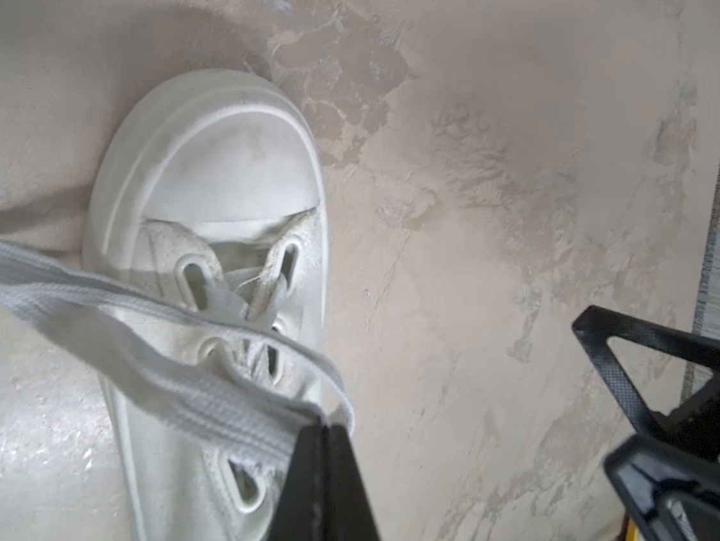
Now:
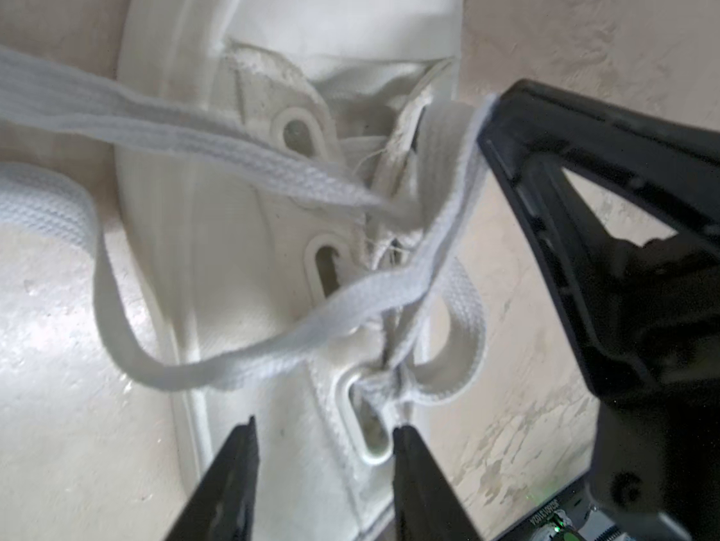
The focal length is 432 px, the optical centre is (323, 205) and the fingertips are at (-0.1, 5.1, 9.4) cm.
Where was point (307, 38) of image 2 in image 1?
[196, 212]
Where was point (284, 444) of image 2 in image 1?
[184, 501]
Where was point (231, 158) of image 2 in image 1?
[126, 306]
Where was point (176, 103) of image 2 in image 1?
[99, 268]
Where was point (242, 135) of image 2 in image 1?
[131, 293]
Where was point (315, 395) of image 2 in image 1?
[203, 460]
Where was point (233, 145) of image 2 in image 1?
[126, 299]
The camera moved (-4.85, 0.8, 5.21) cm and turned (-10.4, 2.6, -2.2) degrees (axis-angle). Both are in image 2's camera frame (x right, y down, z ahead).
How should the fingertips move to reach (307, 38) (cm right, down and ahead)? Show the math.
Match in image 1: (196, 212)
Lens distortion: small
With the camera's turn undone = (196, 212) rotated by (10.4, -2.6, 2.2) degrees = (174, 127)
Disparity in x = 174 - 307 = -133 px
Pixels from centre = 174 - 323 = -149 px
Depth = (focal length * move right - pixels from centre * move ahead) / disparity = (432 * (-4.85) - (-149) * 5.21) / (-133) = (-2095.2 - (-776.29)) / (-133) = -1318.91 / (-133) = 9.9 cm
Right of the camera ≈ -0.4 cm
Down from the camera ≈ -3.6 cm
From the fingertips = (right, down, depth) - fingertips = (-0.4, -3.6, 9.9) - (-0.1, 5.1, 9.4) = (-0.3, -8.7, 0.5) cm
Would closing now pinch that exact spot? no
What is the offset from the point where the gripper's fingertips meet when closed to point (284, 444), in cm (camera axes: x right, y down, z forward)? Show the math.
Match in image 1: (184, 501)
Lens distortion: small
With the camera's turn undone = (184, 501) rotated by (10.4, -2.6, 2.2) degrees = (168, 396)
Disparity in x = 168 - 284 = -116 px
Pixels from centre = 168 - 323 = -155 px
Depth = (focal length * move right - pixels from centre * move ahead) / disparity = (432 * (-4.85) - (-155) * 5.21) / (-116) = (-2095.2 - (-807.55)) / (-116) = -1287.65 / (-116) = 11.1 cm
Right of the camera ≈ -1.0 cm
Down from the camera ≈ 5.8 cm
From the fingertips = (right, down, depth) - fingertips = (-1.0, 5.8, 11.1) - (-0.1, 5.1, 9.4) = (-0.9, 0.7, 1.7) cm
Would closing now pinch that exact spot? maybe
